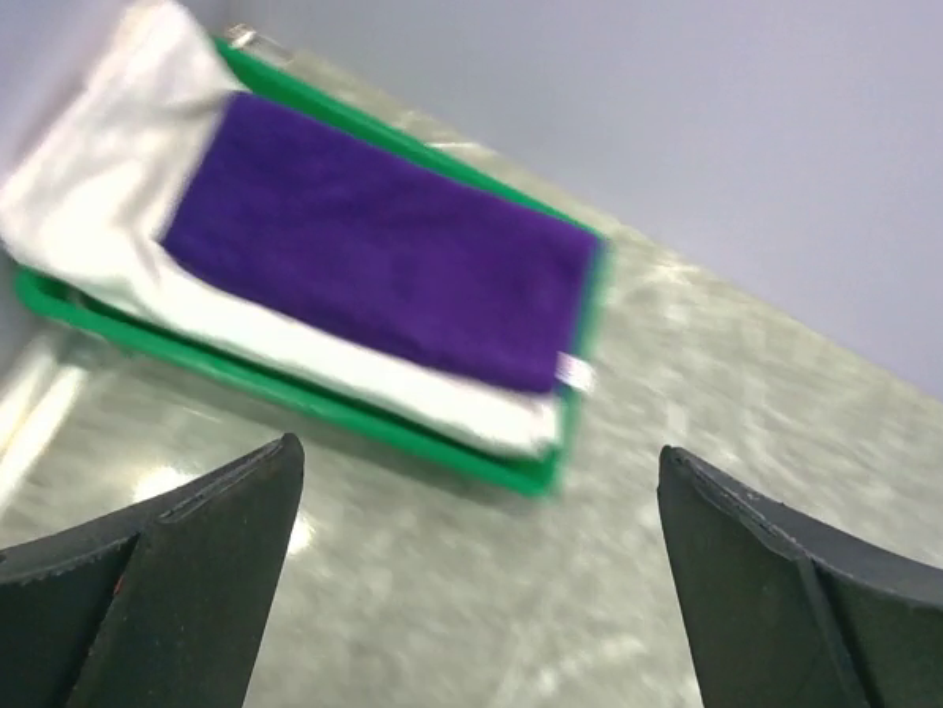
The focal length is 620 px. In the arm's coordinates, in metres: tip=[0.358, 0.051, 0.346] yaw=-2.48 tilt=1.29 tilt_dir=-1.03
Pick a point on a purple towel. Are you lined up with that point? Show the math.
Purple towel: pixel (300, 220)
Going straight down, the gripper lands at: (310, 568)
Error right in the image ≈ -0.044 m
Error up in the image ≈ 0.231 m
Image right, in the arm's axes = (cos(yaw), sin(yaw)) = (cos(-2.48), sin(-2.48)) = (-0.789, -0.614)
Image up, in the arm's axes = (-sin(yaw), cos(yaw)) = (0.614, -0.789)
Move = error right · image right + error up · image up = -0.044 · (-0.789, -0.614) + 0.231 · (0.614, -0.789) = (0.177, -0.155) m
Goal = tip + move = (0.358, 0.051) + (0.177, -0.155) = (0.535, -0.104) m
Distance to move = √(0.177² + (-0.155)²) = 0.235 m
Lined up (within 0.02 m)? 0.235 ≥ 0.02, so no
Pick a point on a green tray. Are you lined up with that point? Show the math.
Green tray: pixel (48, 296)
Going straight down, the gripper lands at: (310, 568)
Error right in the image ≈ -0.179 m
Error up in the image ≈ 0.142 m
Image right, in the arm's axes = (cos(yaw), sin(yaw)) = (cos(-2.48), sin(-2.48)) = (-0.789, -0.614)
Image up, in the arm's axes = (-sin(yaw), cos(yaw)) = (0.614, -0.789)
Move = error right · image right + error up · image up = -0.179 · (-0.789, -0.614) + 0.142 · (0.614, -0.789) = (0.228, -0.002) m
Goal = tip + move = (0.358, 0.051) + (0.228, -0.002) = (0.586, 0.049) m
Distance to move = √(0.228² + (-0.002)²) = 0.228 m
Lined up (within 0.02 m)? 0.228 ≥ 0.02, so no
